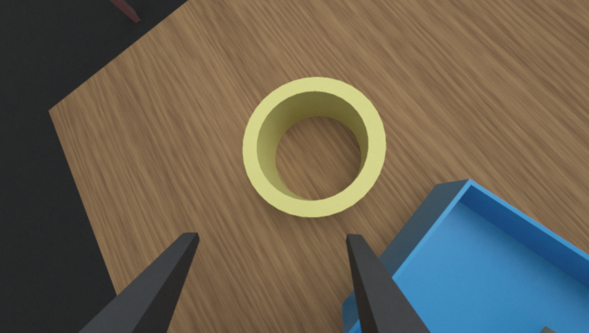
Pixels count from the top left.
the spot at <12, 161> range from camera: 1388 millimeters
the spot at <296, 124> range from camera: 204 millimeters
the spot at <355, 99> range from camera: 148 millimeters
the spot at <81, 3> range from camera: 1476 millimeters
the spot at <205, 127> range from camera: 223 millimeters
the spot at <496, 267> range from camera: 157 millimeters
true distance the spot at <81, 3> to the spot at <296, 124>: 2176 millimeters
